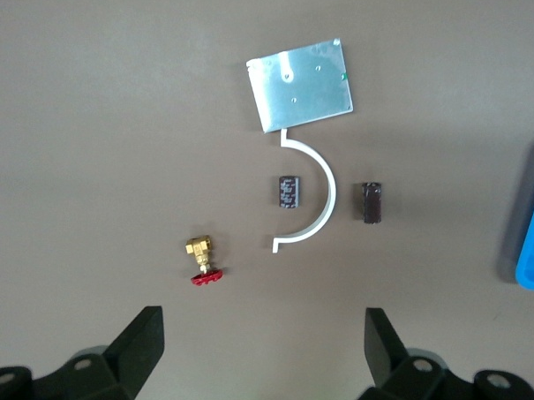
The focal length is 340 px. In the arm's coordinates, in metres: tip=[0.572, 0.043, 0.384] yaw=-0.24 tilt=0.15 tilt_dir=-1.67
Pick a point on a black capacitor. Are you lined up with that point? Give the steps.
Black capacitor: pixel (287, 192)
Going straight down, the gripper lands at: (273, 178)
Gap right in the picture ≈ 0.021 m
Gap up in the picture ≈ -0.017 m
Picture right, in the arm's axes = (cos(yaw), sin(yaw)) = (cos(-0.24), sin(-0.24)) = (0.971, -0.238)
Picture up, in the arm's axes = (-sin(yaw), cos(yaw)) = (0.238, 0.971)
Move = gap right · picture right + gap up · picture up = 0.021 · (0.971, -0.238) + (-0.017) · (0.238, 0.971) = (0.016, -0.022) m
New position = tip + move = (0.572, 0.043) + (0.016, -0.022) = (0.588, 0.021) m
Length of the move = √(0.016² + (-0.022)²) = 0.027 m
Lined up (within 0.02 m)? 0.027 ≥ 0.02, so no
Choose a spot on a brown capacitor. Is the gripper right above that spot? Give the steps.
Brown capacitor: pixel (372, 201)
Going straight down, the gripper lands at: (273, 178)
Gap right in the picture ≈ 0.151 m
Gap up in the picture ≈ -0.034 m
Picture right, in the arm's axes = (cos(yaw), sin(yaw)) = (cos(-0.24), sin(-0.24)) = (0.971, -0.238)
Picture up, in the arm's axes = (-sin(yaw), cos(yaw)) = (0.238, 0.971)
Move = gap right · picture right + gap up · picture up = 0.151 · (0.971, -0.238) + (-0.034) · (0.238, 0.971) = (0.139, -0.069) m
New position = tip + move = (0.572, 0.043) + (0.139, -0.069) = (0.711, -0.026) m
Length of the move = √(0.139² + (-0.069)²) = 0.155 m
Lined up (within 0.02 m)? 0.155 ≥ 0.02, so no
